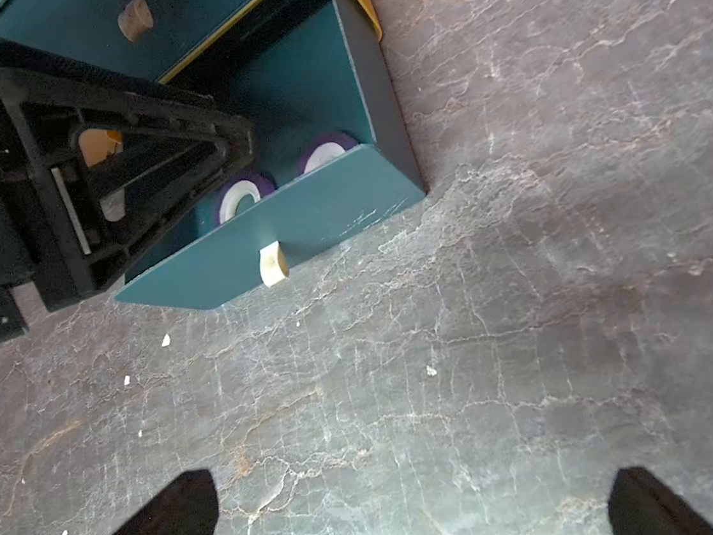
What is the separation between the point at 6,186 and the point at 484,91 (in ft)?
0.710

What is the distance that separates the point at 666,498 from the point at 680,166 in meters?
0.159

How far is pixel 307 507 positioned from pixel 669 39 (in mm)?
295

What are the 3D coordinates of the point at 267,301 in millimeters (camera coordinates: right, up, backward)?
(-57, -20, -299)

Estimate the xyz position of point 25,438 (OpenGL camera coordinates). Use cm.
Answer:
(-28.9, -14.0, -42.3)

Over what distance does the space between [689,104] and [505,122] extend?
0.282 ft

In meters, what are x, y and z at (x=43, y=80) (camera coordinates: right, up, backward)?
(-0.089, 0.051, -0.133)

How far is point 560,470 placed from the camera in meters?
0.182

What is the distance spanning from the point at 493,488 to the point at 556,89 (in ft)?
0.624

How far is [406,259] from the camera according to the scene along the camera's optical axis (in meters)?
0.246

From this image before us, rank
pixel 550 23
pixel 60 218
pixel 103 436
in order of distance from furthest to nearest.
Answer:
pixel 103 436
pixel 550 23
pixel 60 218

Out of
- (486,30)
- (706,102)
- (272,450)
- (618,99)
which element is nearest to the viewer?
(706,102)

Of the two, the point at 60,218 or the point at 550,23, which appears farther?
the point at 550,23

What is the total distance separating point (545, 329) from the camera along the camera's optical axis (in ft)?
0.644

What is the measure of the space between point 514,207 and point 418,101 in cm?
9.4

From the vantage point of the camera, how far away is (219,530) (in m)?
0.280

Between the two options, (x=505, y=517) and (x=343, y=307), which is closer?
(x=505, y=517)

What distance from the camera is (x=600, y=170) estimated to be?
196 millimetres

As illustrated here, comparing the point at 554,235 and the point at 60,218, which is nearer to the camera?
the point at 60,218

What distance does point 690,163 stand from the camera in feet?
0.572

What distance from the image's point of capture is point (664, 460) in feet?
0.529

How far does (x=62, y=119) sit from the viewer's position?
0.140 metres

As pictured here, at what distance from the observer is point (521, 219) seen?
21.3 centimetres
